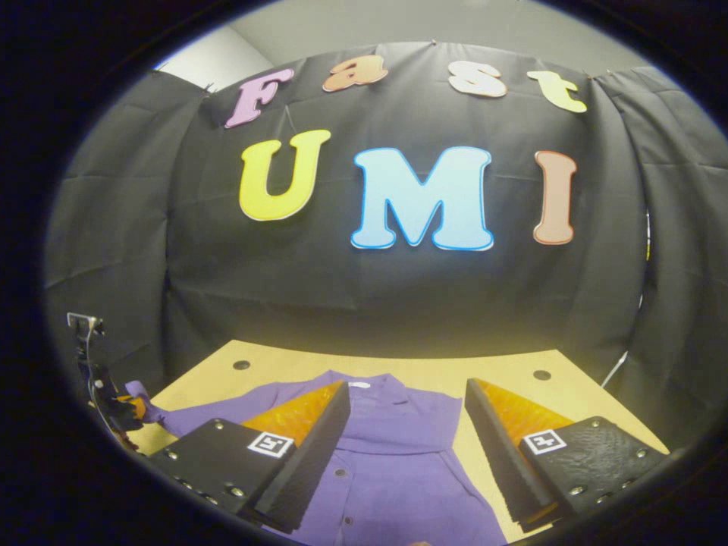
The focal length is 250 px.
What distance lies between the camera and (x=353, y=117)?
1.903 ft

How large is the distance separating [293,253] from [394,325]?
353 mm

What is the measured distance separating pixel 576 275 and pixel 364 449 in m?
0.729

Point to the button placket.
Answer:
[345,486]

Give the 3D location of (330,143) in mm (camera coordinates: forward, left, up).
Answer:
(601, 112, 413)

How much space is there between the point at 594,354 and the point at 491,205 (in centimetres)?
65.2

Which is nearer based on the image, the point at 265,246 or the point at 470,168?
the point at 470,168

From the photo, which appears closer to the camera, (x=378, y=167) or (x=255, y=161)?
(x=378, y=167)

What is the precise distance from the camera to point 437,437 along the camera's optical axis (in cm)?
30.9

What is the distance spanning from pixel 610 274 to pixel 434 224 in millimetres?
581

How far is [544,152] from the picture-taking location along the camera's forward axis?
0.449 metres

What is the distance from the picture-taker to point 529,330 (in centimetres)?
57.1

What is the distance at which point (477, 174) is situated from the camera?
50.1cm

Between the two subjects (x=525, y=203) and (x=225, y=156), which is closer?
(x=525, y=203)

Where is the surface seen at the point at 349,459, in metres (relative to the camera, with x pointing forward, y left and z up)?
(0.265, 0.040, -0.314)

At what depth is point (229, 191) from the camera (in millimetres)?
689

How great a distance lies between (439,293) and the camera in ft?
1.921

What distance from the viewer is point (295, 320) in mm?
681
